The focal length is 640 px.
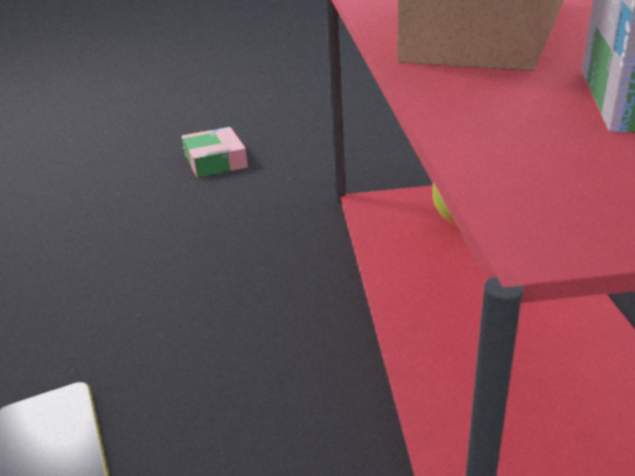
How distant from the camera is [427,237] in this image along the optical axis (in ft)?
2.187

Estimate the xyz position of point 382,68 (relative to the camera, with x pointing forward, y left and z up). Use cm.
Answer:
(41.5, -4.2, 11.0)

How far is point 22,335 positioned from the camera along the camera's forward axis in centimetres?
58.2

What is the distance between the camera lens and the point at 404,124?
0.342 m

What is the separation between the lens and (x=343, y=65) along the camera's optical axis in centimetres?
122.7

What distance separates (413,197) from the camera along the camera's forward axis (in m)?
0.743

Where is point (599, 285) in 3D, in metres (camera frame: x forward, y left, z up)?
(0.210, -0.094, -0.016)

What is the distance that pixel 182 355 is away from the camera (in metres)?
0.545

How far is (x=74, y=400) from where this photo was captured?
0.495 meters

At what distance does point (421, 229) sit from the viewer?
26.83 inches

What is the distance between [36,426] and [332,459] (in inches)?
8.73

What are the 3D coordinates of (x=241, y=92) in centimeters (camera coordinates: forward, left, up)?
(112.7, 13.3, 25.4)

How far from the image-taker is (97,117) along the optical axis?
1064 millimetres
